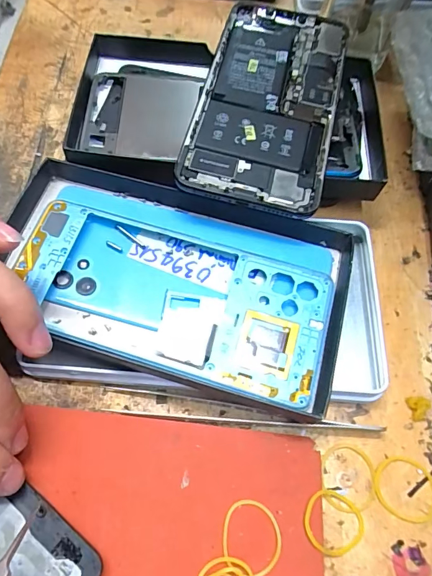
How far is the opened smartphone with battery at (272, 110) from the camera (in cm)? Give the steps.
Edge pixels: (290, 10), (242, 201)
True size ≈ 11.1 cm
Size in the image = √((290 − 242)² + (201 − 10)²) = 197 px
Focal length ≈ 400 px
Distance = focal length × true size ÷ size in the image = 400 × 11.1 ÷ 197 = 22.5 cm
